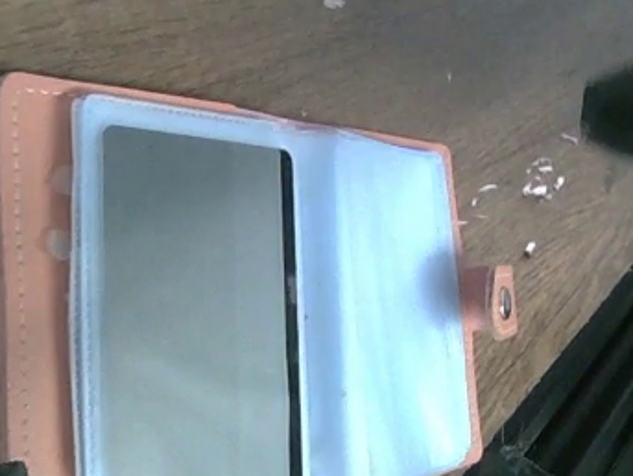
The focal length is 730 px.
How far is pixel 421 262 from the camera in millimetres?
218

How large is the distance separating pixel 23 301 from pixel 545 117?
0.796ft

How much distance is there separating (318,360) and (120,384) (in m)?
0.06

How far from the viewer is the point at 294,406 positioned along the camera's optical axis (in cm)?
17.4

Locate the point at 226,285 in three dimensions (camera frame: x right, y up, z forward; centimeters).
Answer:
(-2.0, -1.1, 16.2)

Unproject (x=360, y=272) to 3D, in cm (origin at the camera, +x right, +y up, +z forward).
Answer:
(1.1, -0.9, 19.6)

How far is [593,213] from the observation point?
0.34 metres

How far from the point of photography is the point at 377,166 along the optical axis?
205mm

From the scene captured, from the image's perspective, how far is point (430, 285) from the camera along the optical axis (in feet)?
0.72

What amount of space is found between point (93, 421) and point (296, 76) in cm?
11.0

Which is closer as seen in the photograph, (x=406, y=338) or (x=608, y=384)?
(x=406, y=338)

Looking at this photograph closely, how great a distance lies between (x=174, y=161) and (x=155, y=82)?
0.02 m

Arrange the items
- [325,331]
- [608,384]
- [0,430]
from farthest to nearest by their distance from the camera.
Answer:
[608,384]
[325,331]
[0,430]

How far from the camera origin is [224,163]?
0.16 meters

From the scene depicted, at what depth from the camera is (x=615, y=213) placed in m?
0.36

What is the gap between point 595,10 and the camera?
0.36 metres

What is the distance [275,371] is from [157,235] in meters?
0.04

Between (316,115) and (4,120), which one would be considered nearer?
(4,120)

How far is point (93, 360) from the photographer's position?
137mm

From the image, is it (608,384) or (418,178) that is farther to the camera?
(608,384)

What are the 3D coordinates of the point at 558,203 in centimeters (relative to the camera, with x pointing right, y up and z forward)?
(10.1, 1.4, 31.3)

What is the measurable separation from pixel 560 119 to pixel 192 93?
0.20m

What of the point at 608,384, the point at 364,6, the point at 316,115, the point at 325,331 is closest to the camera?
the point at 325,331
